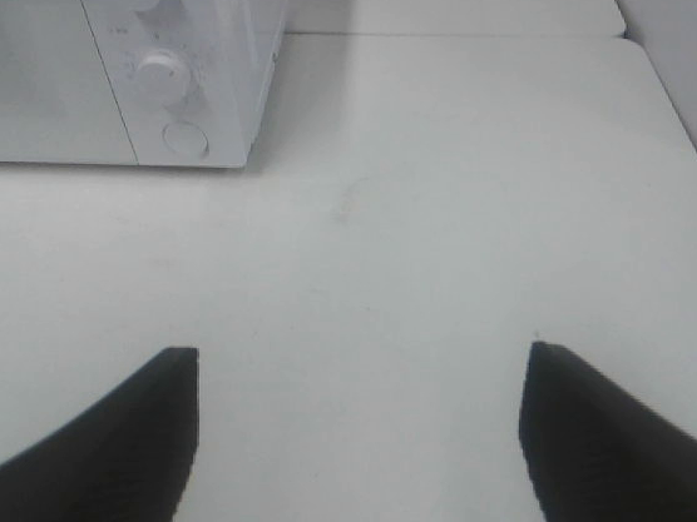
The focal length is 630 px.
Query: How much further from the camera does the spot at [350, 3] appear to be than the spot at [193, 412]?
Result: Roughly 624 millimeters
Query: Seen from the camera, which is farther off, the spot at [104, 142] or the spot at [537, 54]?
Result: The spot at [537, 54]
Query: How far off is the spot at [507, 332] from whoever took this picture?
Result: Roughly 439 millimeters
